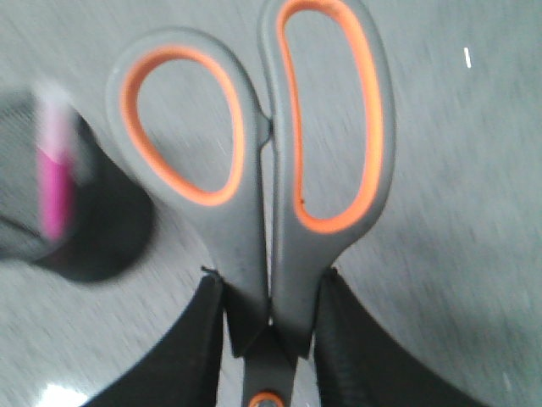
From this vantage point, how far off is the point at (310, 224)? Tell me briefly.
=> About 11.9 centimetres from the camera.
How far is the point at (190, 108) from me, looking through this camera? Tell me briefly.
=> Depth: 34.4 centimetres.
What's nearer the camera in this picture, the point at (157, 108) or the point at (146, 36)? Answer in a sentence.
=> The point at (146, 36) is in front.
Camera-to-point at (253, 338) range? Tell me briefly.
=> Roughly 12.4 centimetres from the viewpoint.
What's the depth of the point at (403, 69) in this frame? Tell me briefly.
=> Somewhere near 34.6 centimetres.
